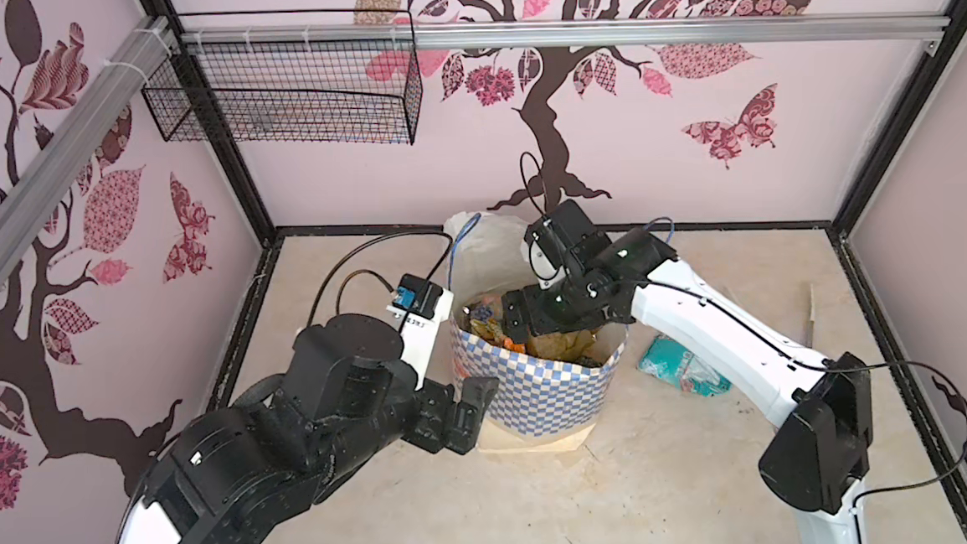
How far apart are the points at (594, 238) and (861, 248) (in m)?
0.836
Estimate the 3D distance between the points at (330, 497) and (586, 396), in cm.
37.2
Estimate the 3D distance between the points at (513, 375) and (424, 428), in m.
0.247
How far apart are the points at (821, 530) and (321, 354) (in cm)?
49.0
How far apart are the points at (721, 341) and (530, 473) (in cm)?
46.7
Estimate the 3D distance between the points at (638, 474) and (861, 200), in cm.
72.1
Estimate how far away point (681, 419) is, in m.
0.959
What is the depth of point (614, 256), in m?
0.612
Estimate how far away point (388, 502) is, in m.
0.898
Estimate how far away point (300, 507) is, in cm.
41.7
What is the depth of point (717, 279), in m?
1.159
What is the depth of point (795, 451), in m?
0.515
